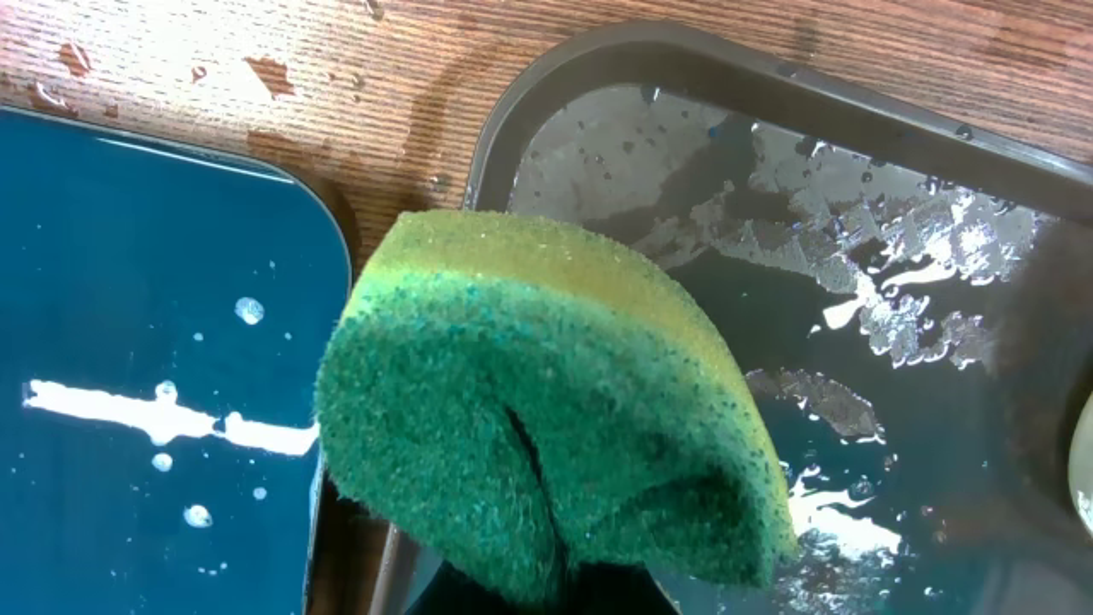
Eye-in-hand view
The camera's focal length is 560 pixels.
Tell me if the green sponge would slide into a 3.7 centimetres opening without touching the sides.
No.
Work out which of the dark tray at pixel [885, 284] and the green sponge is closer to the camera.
It's the green sponge.
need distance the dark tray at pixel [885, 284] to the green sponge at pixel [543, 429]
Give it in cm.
Estimated: 16.7 centimetres.
